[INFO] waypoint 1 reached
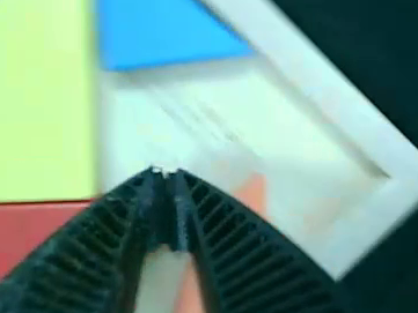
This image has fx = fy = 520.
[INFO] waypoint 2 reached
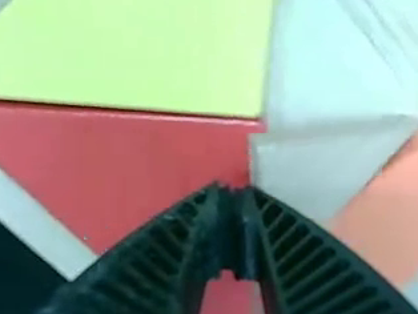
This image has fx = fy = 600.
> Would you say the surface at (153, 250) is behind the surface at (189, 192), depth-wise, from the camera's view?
No.
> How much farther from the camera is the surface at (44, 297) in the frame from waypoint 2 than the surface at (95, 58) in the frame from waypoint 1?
24mm.
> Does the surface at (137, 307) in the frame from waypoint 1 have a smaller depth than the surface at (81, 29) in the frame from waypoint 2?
No.
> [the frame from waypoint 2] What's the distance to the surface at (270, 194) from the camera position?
About 138mm.
